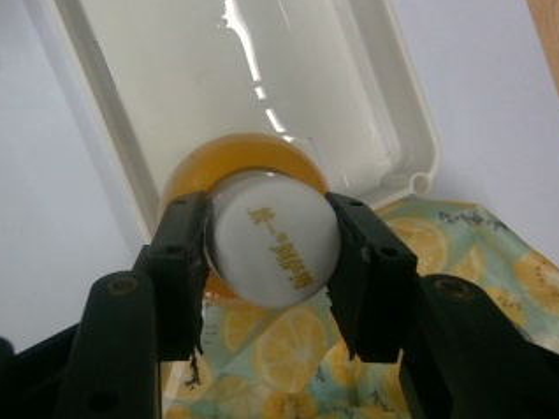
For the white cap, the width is 3.1 centimeters.
